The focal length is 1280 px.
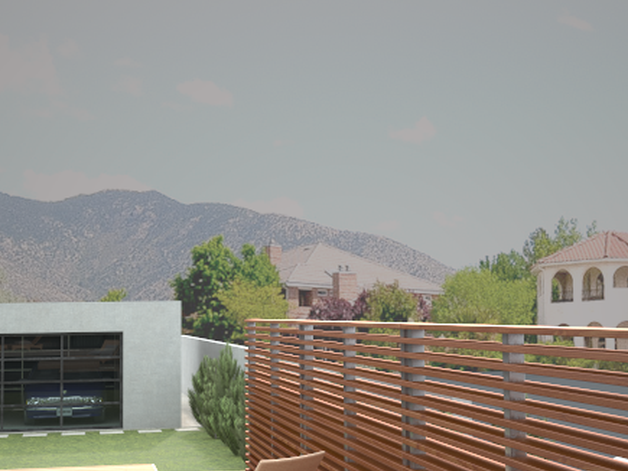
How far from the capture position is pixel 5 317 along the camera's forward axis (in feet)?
91.2

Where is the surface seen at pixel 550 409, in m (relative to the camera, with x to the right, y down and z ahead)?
(1.00, 0.73, 5.36)

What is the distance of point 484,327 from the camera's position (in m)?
6.16

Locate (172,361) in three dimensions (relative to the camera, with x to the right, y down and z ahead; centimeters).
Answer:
(-312, 278, 2840)

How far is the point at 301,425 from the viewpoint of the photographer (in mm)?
11399

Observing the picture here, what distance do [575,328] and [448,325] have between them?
176 centimetres

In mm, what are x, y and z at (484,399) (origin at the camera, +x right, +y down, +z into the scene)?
(823, 790, 6168)

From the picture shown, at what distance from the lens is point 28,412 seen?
27915 mm

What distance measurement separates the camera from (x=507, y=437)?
5946 mm

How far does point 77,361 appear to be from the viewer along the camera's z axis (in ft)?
92.4

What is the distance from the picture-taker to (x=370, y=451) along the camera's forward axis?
28.2 feet

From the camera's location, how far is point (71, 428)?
28033mm

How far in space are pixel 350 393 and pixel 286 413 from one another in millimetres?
2804

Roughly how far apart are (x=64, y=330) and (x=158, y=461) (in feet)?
23.8

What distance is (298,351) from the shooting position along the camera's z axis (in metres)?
11.3
